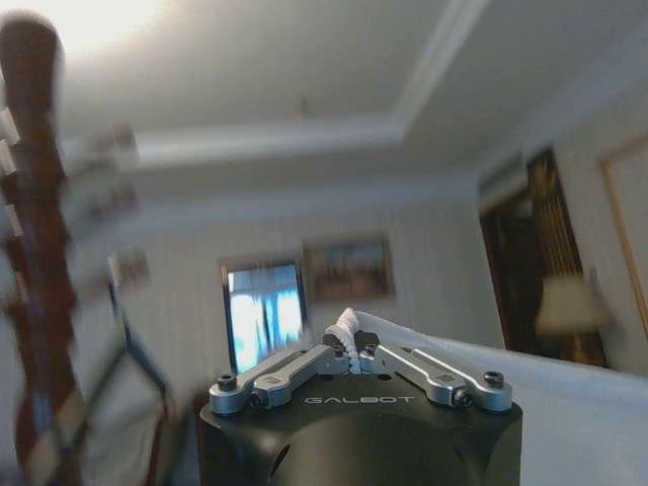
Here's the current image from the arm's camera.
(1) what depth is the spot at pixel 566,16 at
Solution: I'd estimate 1890 millimeters.
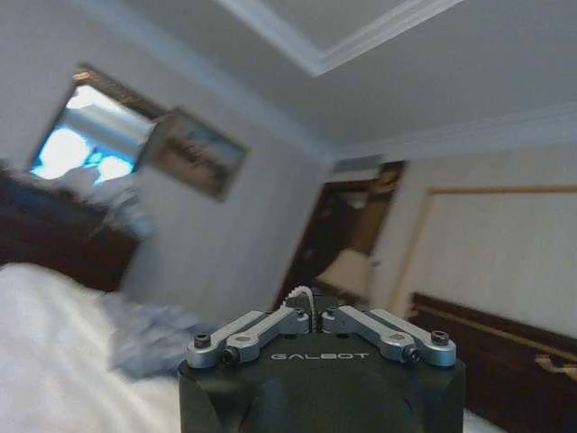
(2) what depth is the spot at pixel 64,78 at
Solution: I'd estimate 2830 millimeters.
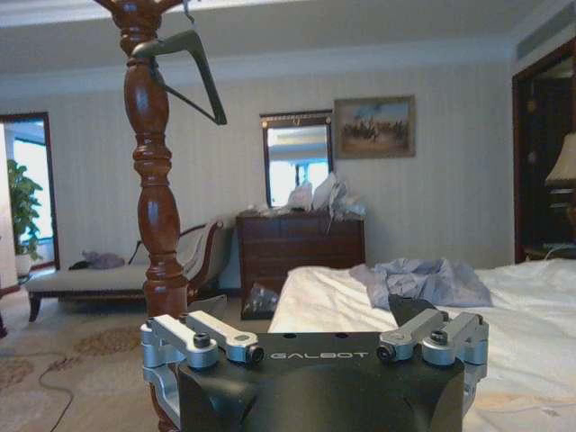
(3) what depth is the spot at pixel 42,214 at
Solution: I'd estimate 5050 millimeters.
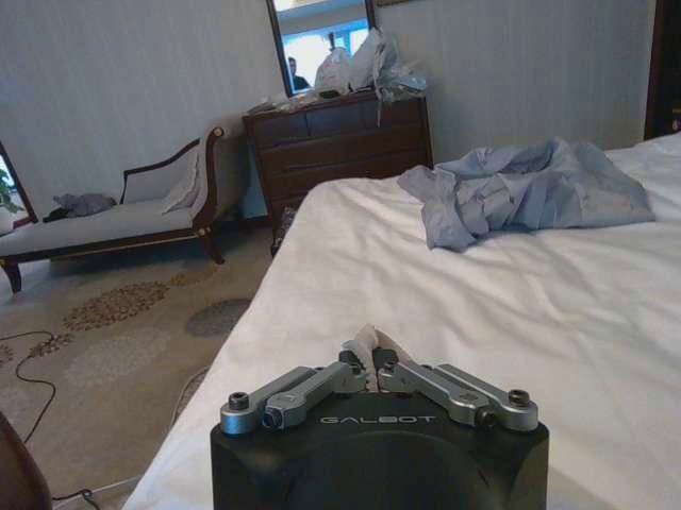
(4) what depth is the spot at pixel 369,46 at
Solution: I'd estimate 2590 millimeters.
